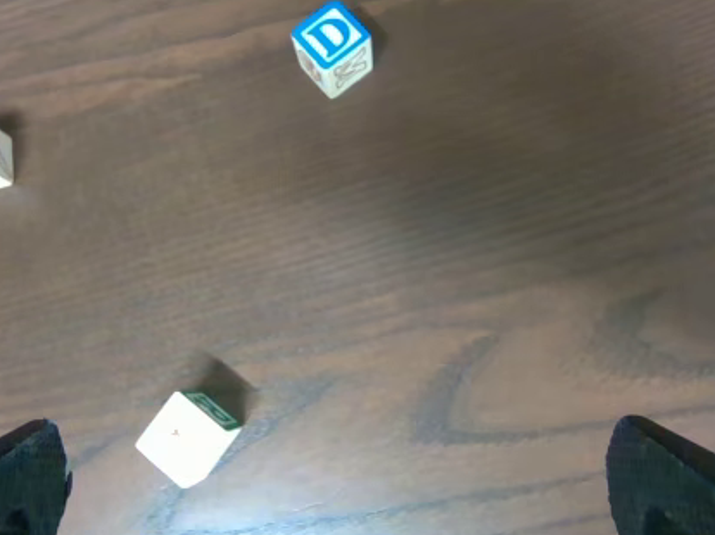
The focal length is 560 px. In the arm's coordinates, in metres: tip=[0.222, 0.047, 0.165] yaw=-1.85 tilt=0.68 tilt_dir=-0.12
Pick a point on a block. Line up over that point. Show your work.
Block: pixel (330, 38)
Where the gripper would land: (376, 421)
Gap right in the image ≈ -0.018 m
Gap up in the image ≈ 0.183 m
Image right, in the arm's axes = (cos(yaw), sin(yaw)) = (cos(-1.85), sin(-1.85)) = (-0.276, -0.961)
Image up, in the arm's axes = (-sin(yaw), cos(yaw)) = (0.961, -0.276)
Move = gap right × image right + gap up × image up = -0.018 × (-0.276, -0.961) + 0.183 × (0.961, -0.276) = (0.181, -0.033) m
Goal = tip + move = (0.222, 0.047) + (0.181, -0.033) = (0.403, 0.014) m
Length of the move = √(0.181² + (-0.033)²) = 0.184 m
Already lined up (within 0.02 m)? 0.184 ≥ 0.02, so no
